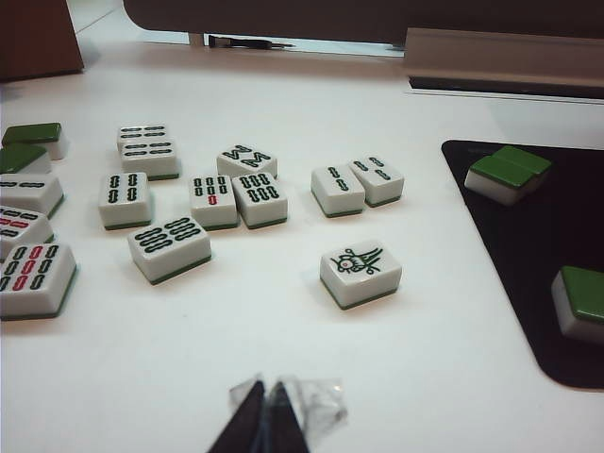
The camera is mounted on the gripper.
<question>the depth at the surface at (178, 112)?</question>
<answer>486 mm</answer>
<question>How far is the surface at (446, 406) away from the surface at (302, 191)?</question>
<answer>210 mm</answer>
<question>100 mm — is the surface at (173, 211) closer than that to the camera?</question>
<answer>No</answer>
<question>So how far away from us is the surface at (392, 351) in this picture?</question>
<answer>245 mm</answer>
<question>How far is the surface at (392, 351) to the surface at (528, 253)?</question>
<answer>143 mm</answer>
